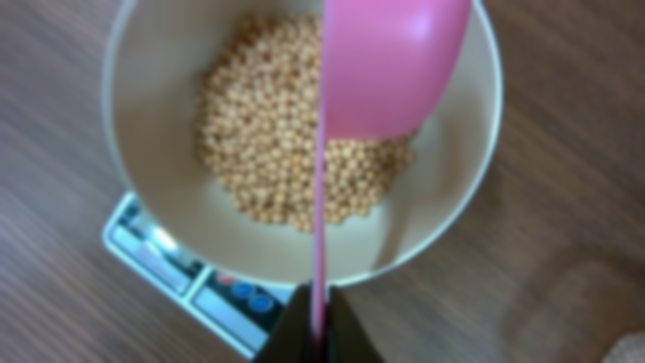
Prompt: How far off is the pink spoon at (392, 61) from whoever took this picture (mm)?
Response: 103mm

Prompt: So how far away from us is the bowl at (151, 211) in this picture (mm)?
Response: 137mm

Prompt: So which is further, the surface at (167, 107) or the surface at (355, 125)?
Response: the surface at (167, 107)

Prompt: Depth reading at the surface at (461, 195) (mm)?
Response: 135mm

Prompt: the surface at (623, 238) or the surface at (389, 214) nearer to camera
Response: the surface at (389, 214)

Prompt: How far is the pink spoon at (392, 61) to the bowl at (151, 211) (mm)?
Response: 112mm

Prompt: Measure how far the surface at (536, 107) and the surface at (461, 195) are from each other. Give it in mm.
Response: 155mm

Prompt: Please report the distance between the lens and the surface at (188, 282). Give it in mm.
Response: 220mm

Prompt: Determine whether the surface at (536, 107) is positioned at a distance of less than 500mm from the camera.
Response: yes

